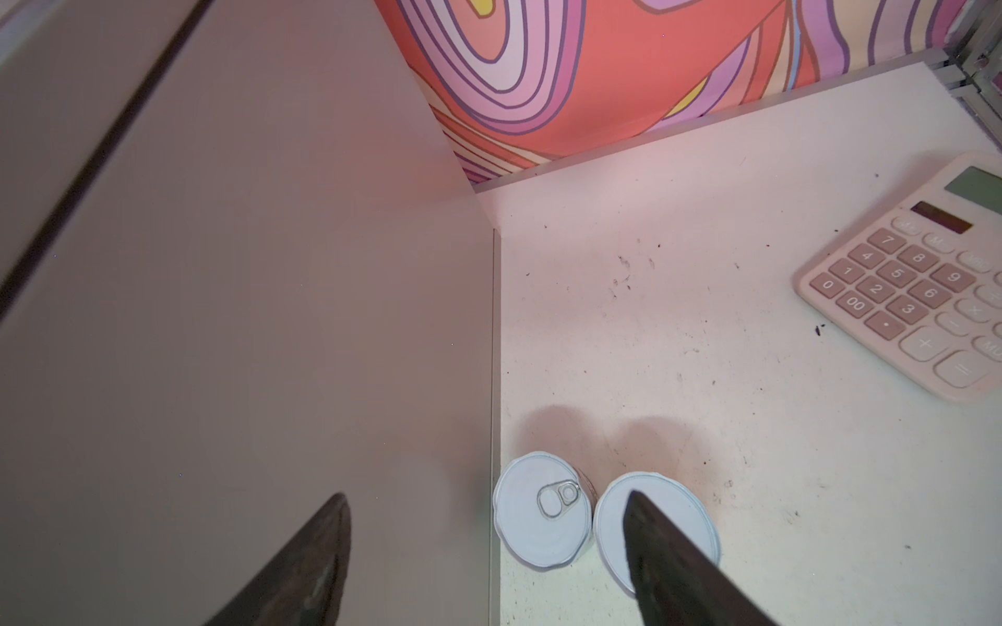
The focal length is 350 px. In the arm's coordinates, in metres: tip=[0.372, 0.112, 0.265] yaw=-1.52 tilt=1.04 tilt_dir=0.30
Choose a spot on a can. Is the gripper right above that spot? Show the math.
Can: pixel (544, 494)
Going straight down, the gripper lands at: (581, 520)
Offset right in the image ≈ -0.025 m
Offset up in the image ≈ 0.016 m
Image right, in the arm's axes = (cos(yaw), sin(yaw)) = (cos(-1.52), sin(-1.52)) = (0.051, -0.999)
Image up, in the arm's axes = (-sin(yaw), cos(yaw)) = (0.999, 0.051)
Move = offset right * image right + offset up * image up = -0.025 * (0.051, -0.999) + 0.016 * (0.999, 0.051) = (0.015, 0.026) m
Target = tip + move = (0.372, 0.112) + (0.015, 0.026) = (0.387, 0.138) m
Distance to move = sqrt(0.015^2 + 0.026^2) = 0.030 m
Lined up (within 0.02 m)? 0.030 >= 0.02, so no
